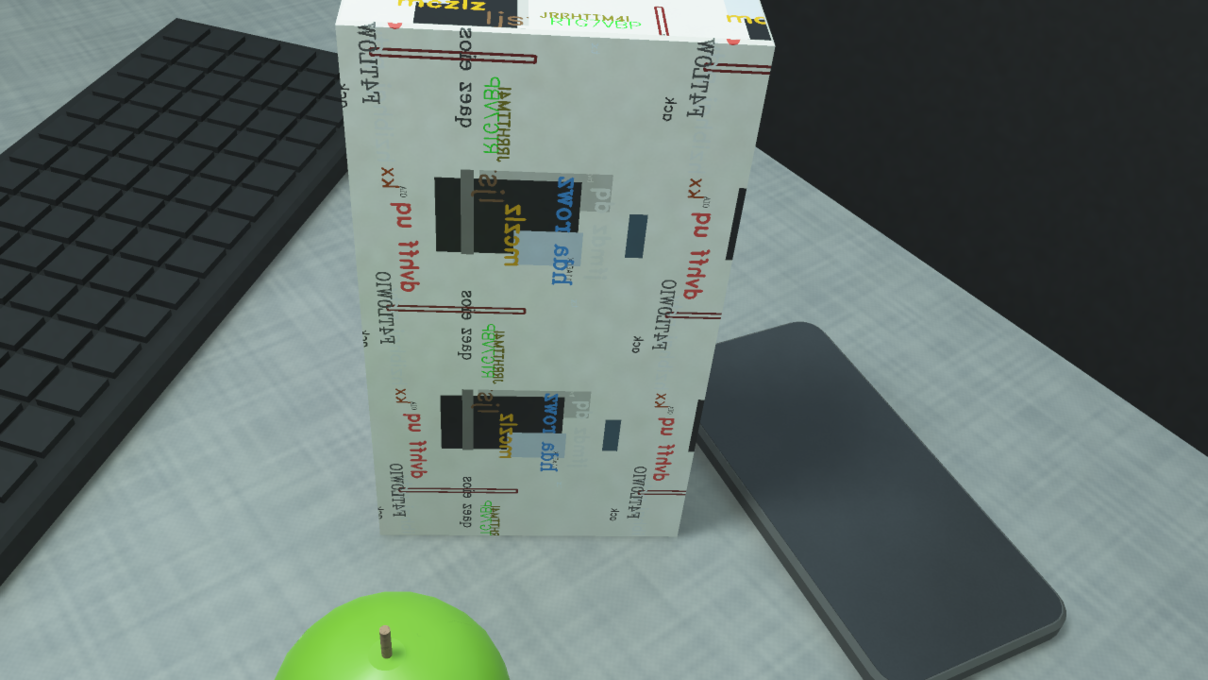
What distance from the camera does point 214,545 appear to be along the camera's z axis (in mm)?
350

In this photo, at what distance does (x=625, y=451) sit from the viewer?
0.337 m

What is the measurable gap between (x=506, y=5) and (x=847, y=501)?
205mm

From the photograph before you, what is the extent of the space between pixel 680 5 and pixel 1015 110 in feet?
1.949

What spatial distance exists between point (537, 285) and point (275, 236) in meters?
0.196

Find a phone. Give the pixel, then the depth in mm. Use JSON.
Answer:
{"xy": [866, 514], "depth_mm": 370}

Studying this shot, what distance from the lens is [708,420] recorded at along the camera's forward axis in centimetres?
39.6

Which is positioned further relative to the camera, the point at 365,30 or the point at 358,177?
the point at 358,177

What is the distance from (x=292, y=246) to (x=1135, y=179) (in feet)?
1.798

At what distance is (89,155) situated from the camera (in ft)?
1.536

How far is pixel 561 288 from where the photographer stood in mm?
292

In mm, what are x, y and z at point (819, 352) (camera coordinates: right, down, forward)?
(82, 5, 427)

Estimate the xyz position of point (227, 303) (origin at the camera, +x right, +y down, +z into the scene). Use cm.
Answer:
(-14.2, -1.4, 42.3)

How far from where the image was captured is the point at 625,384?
0.317 meters

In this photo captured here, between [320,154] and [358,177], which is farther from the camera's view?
[320,154]

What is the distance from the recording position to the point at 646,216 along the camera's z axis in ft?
0.911

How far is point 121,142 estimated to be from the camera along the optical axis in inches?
18.78

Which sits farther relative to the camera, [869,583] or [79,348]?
[79,348]
